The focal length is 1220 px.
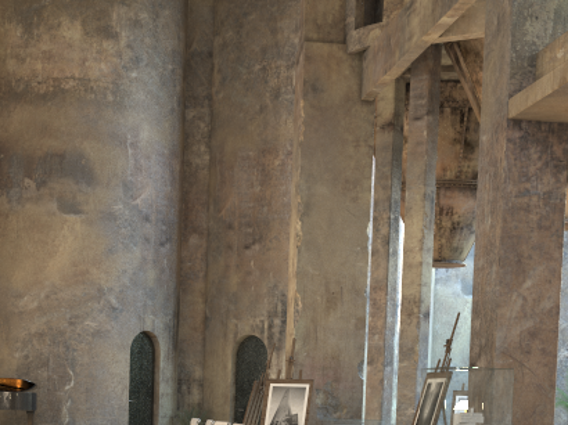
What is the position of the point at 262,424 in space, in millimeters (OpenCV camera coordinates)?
(-279, 2837, 16458)

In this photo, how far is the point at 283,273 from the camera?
25.2 metres

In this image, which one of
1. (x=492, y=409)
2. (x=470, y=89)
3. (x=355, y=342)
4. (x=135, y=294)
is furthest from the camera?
(x=492, y=409)

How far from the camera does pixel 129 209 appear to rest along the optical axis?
2489cm

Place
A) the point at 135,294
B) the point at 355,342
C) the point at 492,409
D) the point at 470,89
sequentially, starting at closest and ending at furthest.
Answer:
1. the point at 470,89
2. the point at 355,342
3. the point at 135,294
4. the point at 492,409

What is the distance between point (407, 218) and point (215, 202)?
9124mm

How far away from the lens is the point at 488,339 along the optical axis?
11.7 metres

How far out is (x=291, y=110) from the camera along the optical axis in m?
25.7

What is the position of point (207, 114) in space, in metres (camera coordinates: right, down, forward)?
(-1.66, -2.02, 27.11)

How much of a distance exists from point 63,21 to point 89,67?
3.20 feet

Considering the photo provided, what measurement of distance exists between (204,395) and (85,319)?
3504mm

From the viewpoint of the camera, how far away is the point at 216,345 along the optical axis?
2586cm

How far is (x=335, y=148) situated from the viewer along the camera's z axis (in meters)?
18.7

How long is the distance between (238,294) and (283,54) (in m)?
4.82

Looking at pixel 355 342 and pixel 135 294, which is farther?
pixel 135 294

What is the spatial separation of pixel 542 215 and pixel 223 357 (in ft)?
48.2

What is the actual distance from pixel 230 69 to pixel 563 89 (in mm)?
16349

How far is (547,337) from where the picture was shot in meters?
11.6

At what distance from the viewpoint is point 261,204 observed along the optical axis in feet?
84.0

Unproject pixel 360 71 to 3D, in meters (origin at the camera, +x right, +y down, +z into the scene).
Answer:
(1.11, -1.99, 18.96)

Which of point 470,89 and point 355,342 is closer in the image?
point 470,89

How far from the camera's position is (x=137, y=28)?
2550 cm
